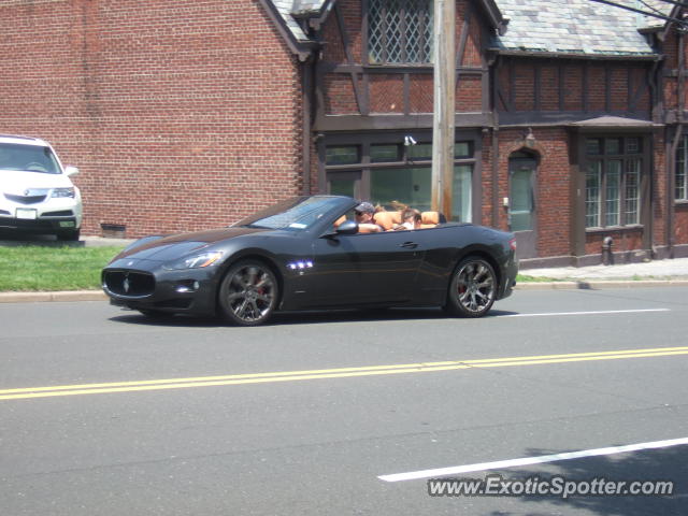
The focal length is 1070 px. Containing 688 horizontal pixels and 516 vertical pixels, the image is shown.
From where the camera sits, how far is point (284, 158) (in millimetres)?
19828

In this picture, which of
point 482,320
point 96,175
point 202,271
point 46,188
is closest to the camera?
point 202,271

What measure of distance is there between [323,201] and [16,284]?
13.7ft

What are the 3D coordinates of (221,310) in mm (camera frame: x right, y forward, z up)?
(-1254, 11031, -536)

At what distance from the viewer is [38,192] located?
18.6 metres

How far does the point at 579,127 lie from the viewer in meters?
24.3

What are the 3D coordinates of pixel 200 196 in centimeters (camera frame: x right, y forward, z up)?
(-281, 2102, 121)

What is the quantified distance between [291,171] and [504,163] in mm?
5740

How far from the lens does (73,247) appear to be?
18.5 m

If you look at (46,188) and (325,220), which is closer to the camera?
(325,220)

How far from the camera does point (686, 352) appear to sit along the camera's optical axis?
439 inches

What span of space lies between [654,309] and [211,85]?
9.52 m

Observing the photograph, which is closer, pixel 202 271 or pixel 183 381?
pixel 183 381

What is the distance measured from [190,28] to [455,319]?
10281 mm

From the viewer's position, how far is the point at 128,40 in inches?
849

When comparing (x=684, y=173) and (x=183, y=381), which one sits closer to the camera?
(x=183, y=381)

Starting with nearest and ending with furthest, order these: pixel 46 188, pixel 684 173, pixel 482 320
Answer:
pixel 482 320
pixel 46 188
pixel 684 173

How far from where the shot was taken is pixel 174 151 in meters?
21.3

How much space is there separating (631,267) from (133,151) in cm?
1194

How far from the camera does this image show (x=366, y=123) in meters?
20.6

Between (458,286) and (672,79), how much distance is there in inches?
631

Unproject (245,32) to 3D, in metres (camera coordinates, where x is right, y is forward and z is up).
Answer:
(-1.83, 19.98, 4.19)

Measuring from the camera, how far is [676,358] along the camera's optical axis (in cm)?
1071
